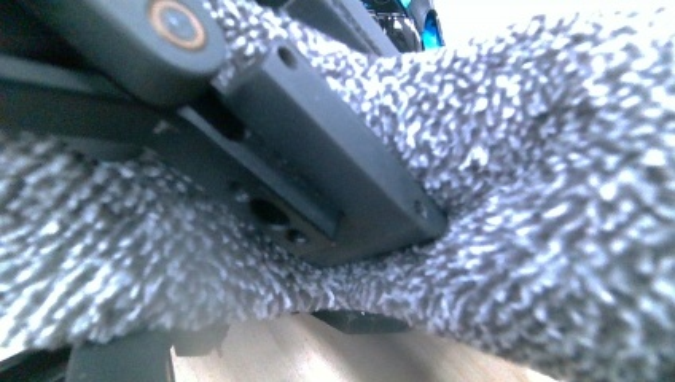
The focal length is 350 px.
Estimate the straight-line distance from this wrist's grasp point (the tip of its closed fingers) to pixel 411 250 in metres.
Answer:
0.059

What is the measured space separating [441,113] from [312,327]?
7.2cm

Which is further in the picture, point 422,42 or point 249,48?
point 422,42

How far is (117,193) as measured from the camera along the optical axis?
43mm

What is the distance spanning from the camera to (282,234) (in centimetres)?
4.9

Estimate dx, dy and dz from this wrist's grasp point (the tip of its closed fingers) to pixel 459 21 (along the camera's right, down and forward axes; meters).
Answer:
(0.050, -0.087, 0.052)

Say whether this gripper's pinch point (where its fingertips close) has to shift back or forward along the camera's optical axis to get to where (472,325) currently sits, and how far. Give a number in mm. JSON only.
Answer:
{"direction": "back", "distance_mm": 65}

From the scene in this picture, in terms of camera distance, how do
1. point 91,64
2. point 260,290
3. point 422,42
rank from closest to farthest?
point 91,64 → point 260,290 → point 422,42

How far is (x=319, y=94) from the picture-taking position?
0.038 meters

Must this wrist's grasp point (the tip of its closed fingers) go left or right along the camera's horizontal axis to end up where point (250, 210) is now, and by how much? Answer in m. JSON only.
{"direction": "left", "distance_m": 0.021}

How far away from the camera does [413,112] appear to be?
45 mm

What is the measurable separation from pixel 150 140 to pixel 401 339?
0.268 ft

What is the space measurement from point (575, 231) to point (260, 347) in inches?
3.25

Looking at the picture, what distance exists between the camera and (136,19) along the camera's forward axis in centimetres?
3.0

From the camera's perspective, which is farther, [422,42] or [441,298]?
[422,42]

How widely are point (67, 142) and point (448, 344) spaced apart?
0.310ft

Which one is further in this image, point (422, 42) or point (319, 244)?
point (422, 42)

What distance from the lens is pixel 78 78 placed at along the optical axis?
31mm

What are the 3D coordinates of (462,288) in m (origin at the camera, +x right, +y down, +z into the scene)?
(0.016, 0.013, 0.045)

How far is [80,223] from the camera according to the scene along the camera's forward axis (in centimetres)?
4.1

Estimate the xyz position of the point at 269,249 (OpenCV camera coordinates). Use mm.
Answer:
(-10, 9, 53)

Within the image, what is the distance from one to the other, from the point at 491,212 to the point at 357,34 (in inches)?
1.50

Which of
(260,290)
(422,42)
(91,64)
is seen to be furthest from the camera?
(422,42)

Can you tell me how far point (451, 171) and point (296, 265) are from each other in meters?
0.028

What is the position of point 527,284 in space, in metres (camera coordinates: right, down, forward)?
(0.022, 0.011, 0.040)

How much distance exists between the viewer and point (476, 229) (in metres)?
0.047

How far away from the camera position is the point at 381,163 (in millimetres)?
41
